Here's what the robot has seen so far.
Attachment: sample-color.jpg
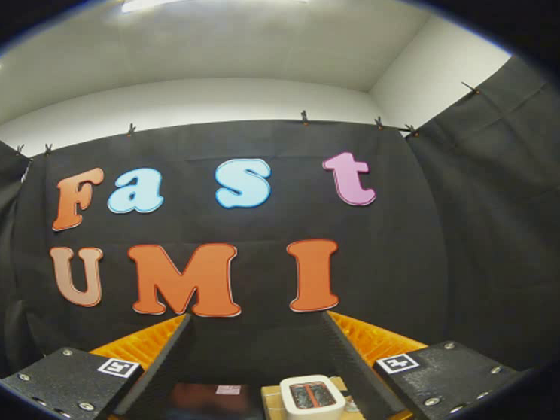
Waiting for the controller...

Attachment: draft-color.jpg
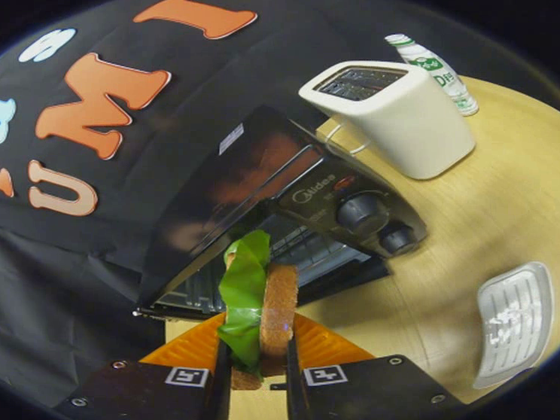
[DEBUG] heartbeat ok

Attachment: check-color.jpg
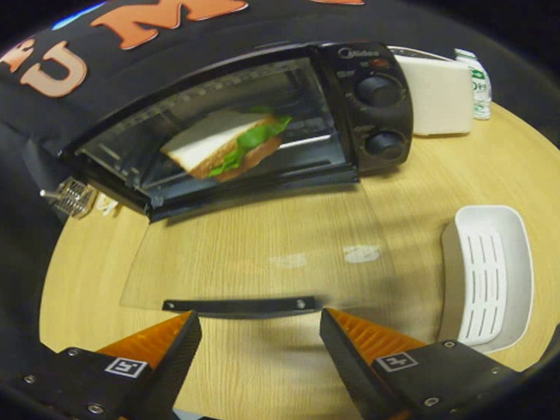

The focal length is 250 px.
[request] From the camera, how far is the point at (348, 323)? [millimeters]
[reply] about 118 mm
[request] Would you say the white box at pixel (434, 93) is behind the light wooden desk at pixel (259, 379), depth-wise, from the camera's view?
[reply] yes
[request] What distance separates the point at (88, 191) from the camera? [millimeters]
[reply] about 527 mm
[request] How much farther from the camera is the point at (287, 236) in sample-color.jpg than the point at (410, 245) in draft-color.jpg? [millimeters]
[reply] 693 mm
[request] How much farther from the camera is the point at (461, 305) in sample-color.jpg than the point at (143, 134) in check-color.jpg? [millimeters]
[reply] 497 mm
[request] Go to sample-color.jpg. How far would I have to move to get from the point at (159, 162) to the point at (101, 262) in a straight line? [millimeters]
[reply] about 523 mm
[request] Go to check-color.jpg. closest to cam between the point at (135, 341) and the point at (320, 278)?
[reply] the point at (135, 341)
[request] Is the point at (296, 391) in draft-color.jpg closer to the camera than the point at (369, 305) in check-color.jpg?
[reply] yes
